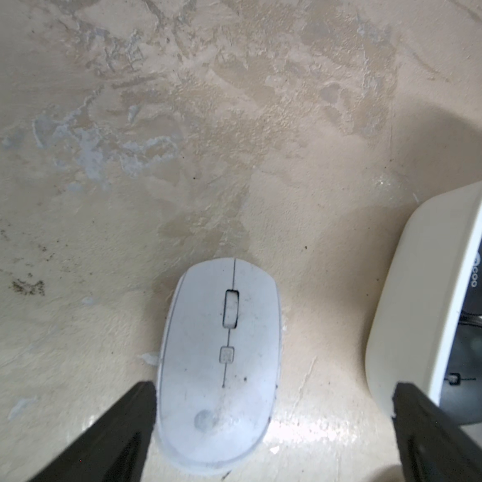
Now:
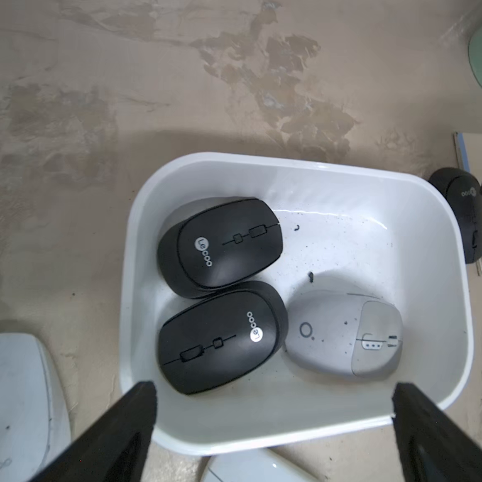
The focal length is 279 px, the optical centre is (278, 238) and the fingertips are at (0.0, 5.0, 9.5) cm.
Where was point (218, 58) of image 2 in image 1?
out of view
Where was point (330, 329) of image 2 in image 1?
out of view
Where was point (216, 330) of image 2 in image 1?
[456, 364]
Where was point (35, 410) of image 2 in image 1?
[269, 370]
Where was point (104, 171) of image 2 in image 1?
[371, 125]
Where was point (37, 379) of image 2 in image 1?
[274, 333]
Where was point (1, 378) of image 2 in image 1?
[245, 315]
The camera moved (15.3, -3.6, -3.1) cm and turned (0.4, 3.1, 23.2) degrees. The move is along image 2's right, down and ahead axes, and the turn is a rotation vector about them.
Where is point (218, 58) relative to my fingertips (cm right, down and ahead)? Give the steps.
Same point in image 1: out of view, so can't triangulate
Estimated depth ≈ 25.6 cm
Right of the camera ≈ -5.4 cm
Down from the camera ≈ -15.5 cm
Offset = (right, down, depth) − fingertips = (-5.4, -15.5, 25.6) − (0.0, 5.0, 9.5) = (-5.4, -20.5, 16.1) cm
Between the fingers? no
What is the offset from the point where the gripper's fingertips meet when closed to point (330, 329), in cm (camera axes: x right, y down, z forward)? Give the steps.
Same point in image 1: out of view, so can't triangulate
Estimated depth ≈ 21.8 cm
Right of the camera ≈ 4.0 cm
Down from the camera ≈ 6.6 cm
Offset = (right, down, depth) − fingertips = (4.0, 6.6, 21.8) − (0.0, 5.0, 9.5) = (4.0, 1.6, 12.3) cm
Between the fingers? no
